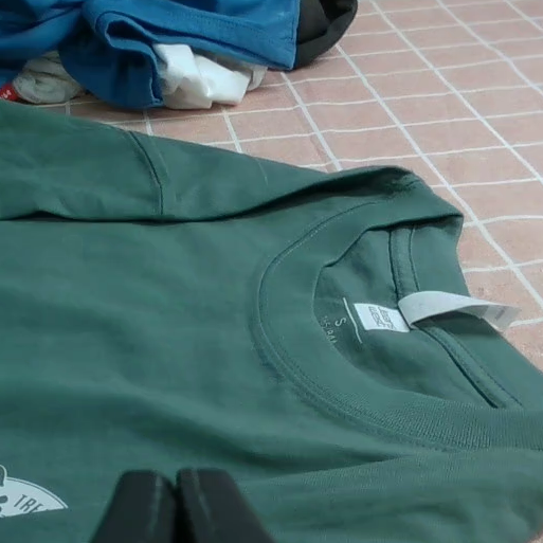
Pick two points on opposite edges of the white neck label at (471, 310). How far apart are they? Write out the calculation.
Physical size ~ 4.7 cm
Edge pixels: (398, 306), (517, 314)
Apparent size = sqrt((517 - 398)**2 + (314 - 306)**2) = 119 px
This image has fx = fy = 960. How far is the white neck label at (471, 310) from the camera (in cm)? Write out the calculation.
Depth = focal length * physical size / apparent size = 960 * 4.7 / 119 = 37.9 cm
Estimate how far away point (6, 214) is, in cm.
47.2
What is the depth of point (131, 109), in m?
0.587
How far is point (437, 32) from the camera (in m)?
0.682
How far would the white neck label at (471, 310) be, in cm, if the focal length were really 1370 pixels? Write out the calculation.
Depth = focal length * physical size / apparent size = 1370 * 4.7 / 119 = 54.1 cm
